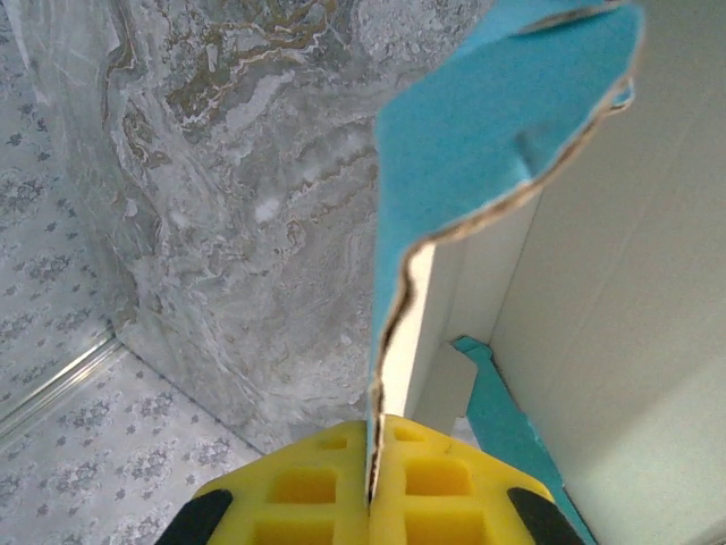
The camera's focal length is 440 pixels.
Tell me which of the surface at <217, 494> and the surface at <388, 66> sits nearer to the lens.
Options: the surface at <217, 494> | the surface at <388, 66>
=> the surface at <217, 494>
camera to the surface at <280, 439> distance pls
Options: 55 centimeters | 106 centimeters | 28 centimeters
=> 55 centimeters
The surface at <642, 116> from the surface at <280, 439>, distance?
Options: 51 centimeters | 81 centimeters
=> 51 centimeters
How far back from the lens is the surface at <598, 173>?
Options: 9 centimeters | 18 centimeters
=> 18 centimeters
